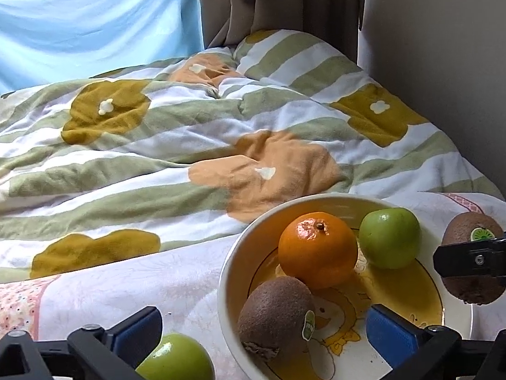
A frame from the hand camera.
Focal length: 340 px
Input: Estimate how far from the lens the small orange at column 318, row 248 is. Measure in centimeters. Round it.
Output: That's 25 centimeters.
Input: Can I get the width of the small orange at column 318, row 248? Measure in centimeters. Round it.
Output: It measures about 6 centimeters.
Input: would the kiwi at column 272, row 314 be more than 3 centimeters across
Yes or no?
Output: yes
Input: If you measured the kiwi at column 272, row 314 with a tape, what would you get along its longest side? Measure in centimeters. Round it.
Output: Probably 6 centimeters.
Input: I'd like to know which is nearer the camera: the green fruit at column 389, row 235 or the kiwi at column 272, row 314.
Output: It's the kiwi.
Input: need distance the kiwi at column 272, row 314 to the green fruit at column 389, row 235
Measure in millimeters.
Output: It's about 116 millimeters.
